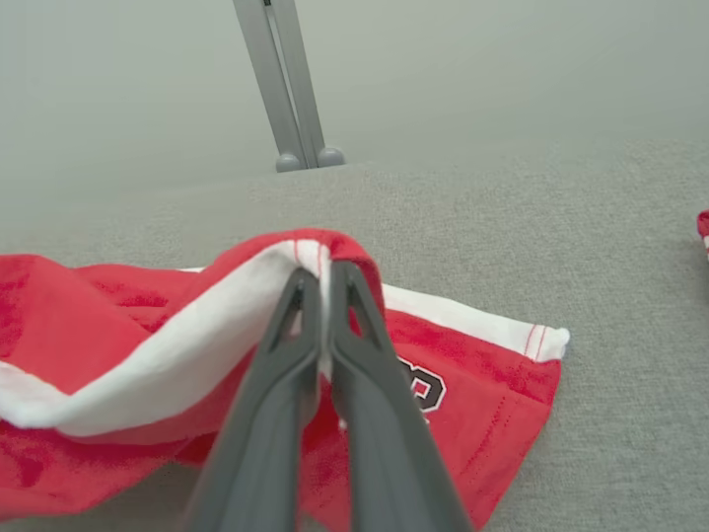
Prompt: For point (173, 18) and point (586, 509), whose distance to the camera is larger?
Response: Point (173, 18) is more distant.

Prompt: From the camera, how far is point (233, 165)?
Response: Approximately 30.2 inches.

Prompt: Of point (622, 314) and point (683, 480), which lies nearer to the camera?
Response: The nearer one is point (683, 480).

Prompt: Which of the two, point (133, 162) or point (627, 262), is further from the camera?
Response: That would be point (133, 162).

Prompt: How long would a straight line from point (173, 18) to point (586, 509) be?
Response: roughly 27.0 inches

Prompt: how far between point (622, 314) and point (133, 162)
Response: I get 29.3 inches.

Prompt: What's the length of the vector from point (683, 480) to point (233, 165)?
Response: Around 27.4 inches, point to point.

